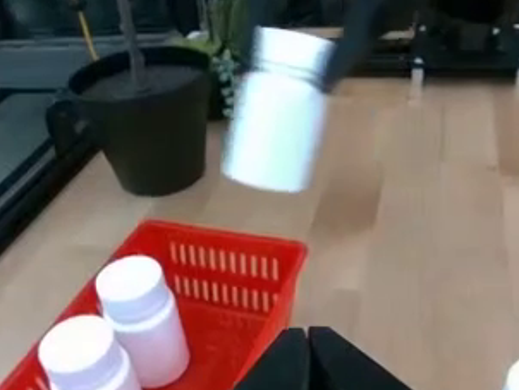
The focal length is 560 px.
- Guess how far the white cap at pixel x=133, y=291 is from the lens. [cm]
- approx. 28.6 cm
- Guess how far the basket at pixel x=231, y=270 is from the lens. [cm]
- approx. 34.8 cm
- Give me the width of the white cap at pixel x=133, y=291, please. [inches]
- approx. 1.3 in
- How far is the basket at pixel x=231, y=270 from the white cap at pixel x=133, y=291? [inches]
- approx. 3.1 in
